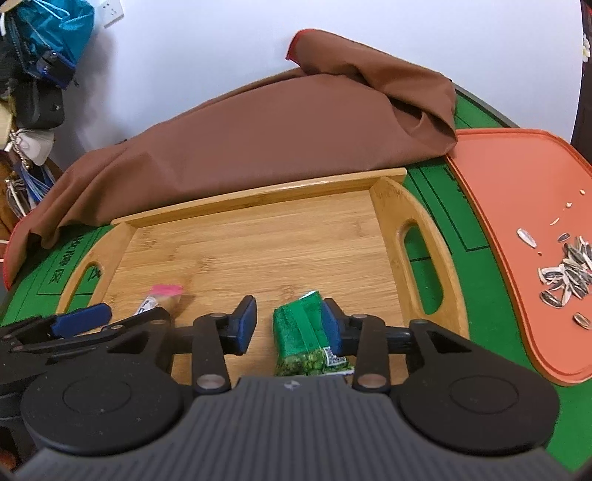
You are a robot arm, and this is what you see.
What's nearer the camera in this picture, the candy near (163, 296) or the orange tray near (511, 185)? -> the candy
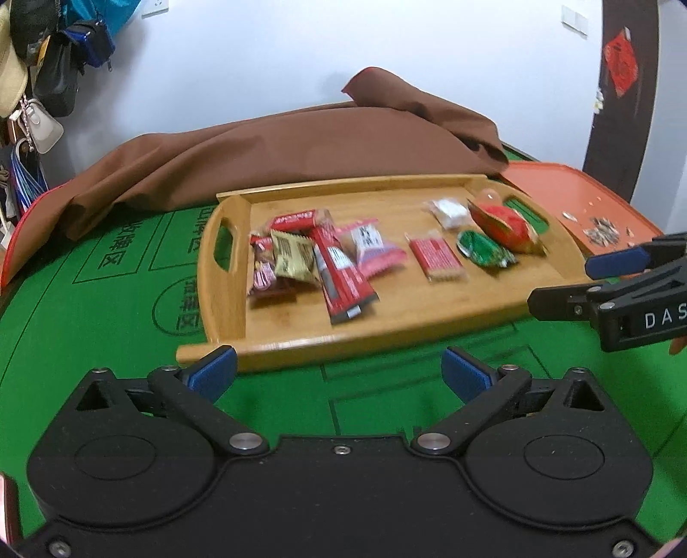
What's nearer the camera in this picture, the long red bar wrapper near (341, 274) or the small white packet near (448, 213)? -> the long red bar wrapper
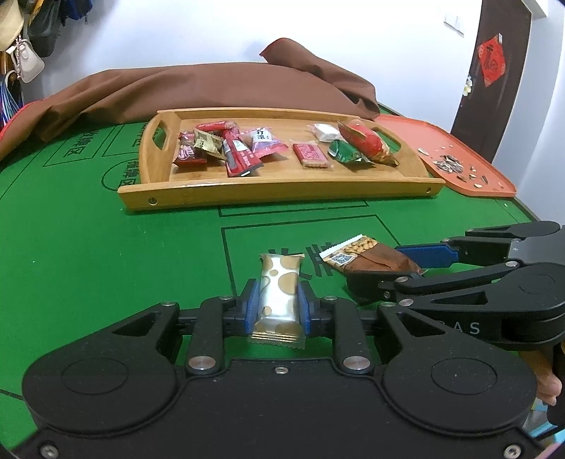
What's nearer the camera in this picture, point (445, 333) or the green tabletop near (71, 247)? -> point (445, 333)
